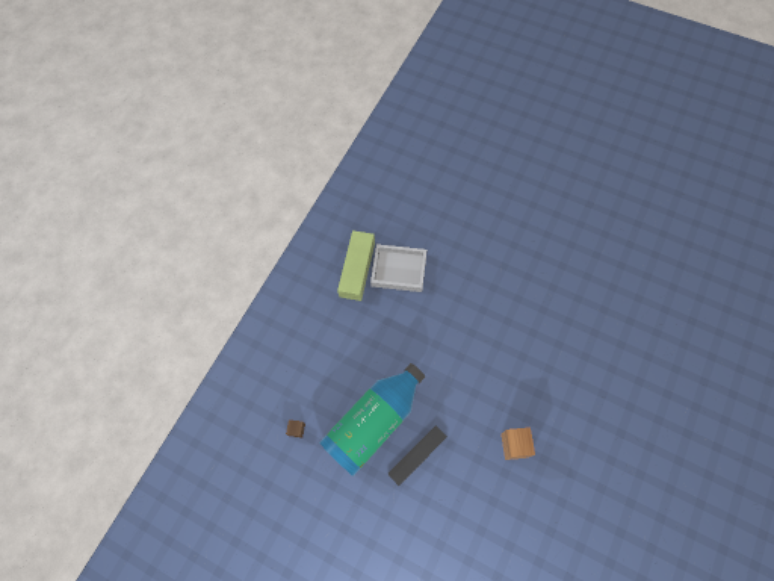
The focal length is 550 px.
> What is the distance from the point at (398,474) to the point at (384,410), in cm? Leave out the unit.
9.8
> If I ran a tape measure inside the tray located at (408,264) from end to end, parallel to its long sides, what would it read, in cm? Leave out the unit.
7.3
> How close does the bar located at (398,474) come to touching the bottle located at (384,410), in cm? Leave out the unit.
3.4
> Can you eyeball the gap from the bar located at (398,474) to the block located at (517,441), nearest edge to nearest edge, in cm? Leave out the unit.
7.9
